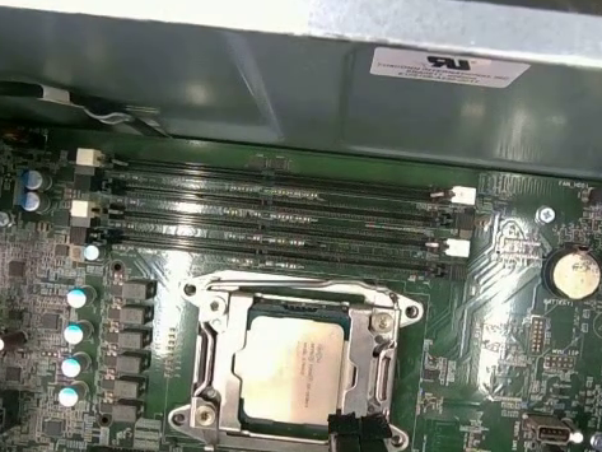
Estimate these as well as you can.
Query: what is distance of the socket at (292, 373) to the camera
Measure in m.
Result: Looks like 0.209 m.
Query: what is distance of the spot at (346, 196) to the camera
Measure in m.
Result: Looks like 0.215 m.
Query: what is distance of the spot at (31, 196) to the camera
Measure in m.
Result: Looks like 0.215 m.
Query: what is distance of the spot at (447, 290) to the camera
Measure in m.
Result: Looks like 0.215 m.
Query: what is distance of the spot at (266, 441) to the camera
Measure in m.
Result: Looks like 0.216 m.
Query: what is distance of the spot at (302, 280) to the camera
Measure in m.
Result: Looks like 0.215 m.
